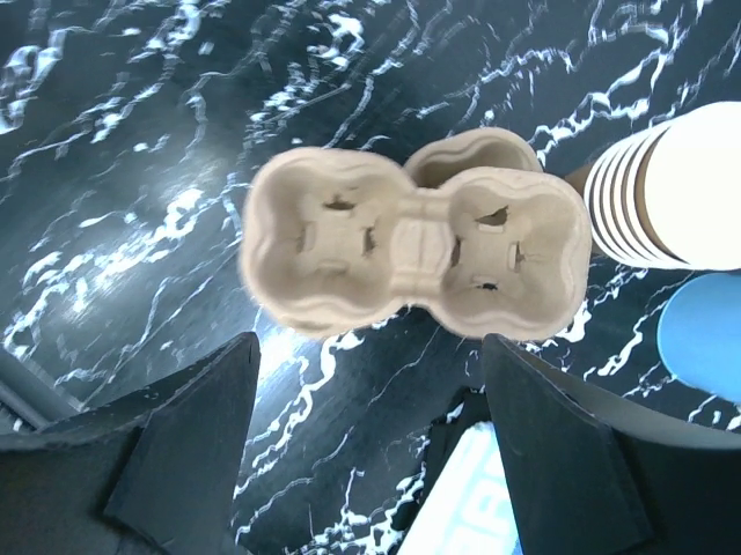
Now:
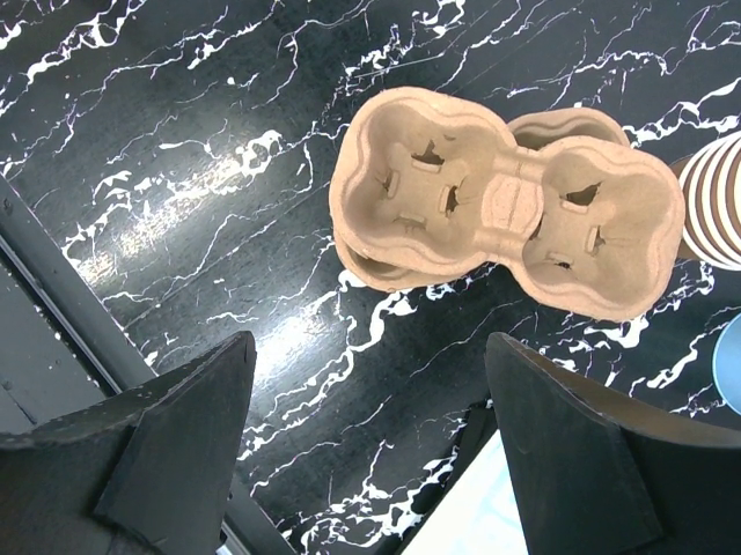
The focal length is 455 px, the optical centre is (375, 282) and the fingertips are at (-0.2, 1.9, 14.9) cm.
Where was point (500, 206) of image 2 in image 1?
[409, 250]
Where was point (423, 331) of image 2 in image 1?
[373, 360]
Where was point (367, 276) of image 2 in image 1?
[299, 330]
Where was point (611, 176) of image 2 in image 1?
[515, 200]
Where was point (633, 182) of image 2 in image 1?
[538, 201]
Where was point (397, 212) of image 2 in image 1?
[318, 261]
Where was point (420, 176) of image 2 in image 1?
[335, 222]
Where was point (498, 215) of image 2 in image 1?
[409, 258]
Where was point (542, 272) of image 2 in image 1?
[464, 302]
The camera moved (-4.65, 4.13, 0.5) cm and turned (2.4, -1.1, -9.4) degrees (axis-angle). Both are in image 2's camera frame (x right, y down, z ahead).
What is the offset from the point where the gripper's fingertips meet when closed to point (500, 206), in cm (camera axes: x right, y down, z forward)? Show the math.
Match in image 1: (409, 250)
Lens distortion: small
Without the rotation = (409, 250) rotated by (-2.4, 1.1, 9.4) degrees = (421, 276)
Parallax in x = 421 - 500 = -79 px
Pixels from centre = 421 - 375 = 46 px
Depth = (focal length * move right - pixels from centre * move ahead) / parallax = (455 * (-4.65) - 46 * 0.5) / (-79) = (-2115.75 - 23) / (-79) = -2138.75 / (-79) = 27.1 cm
Right of the camera = (x - centre x) * depth / focal length = (500 - 375) * 27.1 / 455 = 7.4 cm
Down from the camera = (y - centre y) * depth / focal length = (206 - 282) * 27.1 / 455 = -4.5 cm
From the fingertips = (right, down, depth) - fingertips = (7.4, -4.5, 27.1) - (-0.2, 1.9, 14.9) = (7.6, -6.4, 12.2) cm
Would closing now pinch that exact spot? no
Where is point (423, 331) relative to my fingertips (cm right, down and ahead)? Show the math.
Match in image 1: (373, 360)
Lens distortion: small
Without the rotation = (373, 360) rotated by (-2.4, 1.1, 9.4) degrees = (367, 379)
Parallax in x = 367 - 423 = -56 px
Pixels from centre = 367 - 375 = -8 px
Depth = (focal length * move right - pixels from centre * move ahead) / parallax = (455 * (-4.65) - (-8) * 0.5) / (-56) = (-2115.75 - (-4)) / (-56) = -2111.75 / (-56) = 37.7 cm
Right of the camera = (x - centre x) * depth / focal length = (423 - 375) * 37.7 / 455 = 4.0 cm
Down from the camera = (y - centre y) * depth / focal length = (331 - 282) * 37.7 / 455 = 4.1 cm
From the fingertips = (right, down, depth) - fingertips = (4.0, 4.1, 37.7) - (-0.2, 1.9, 14.9) = (4.2, 2.2, 22.8) cm
Would closing now pinch that exact spot? no
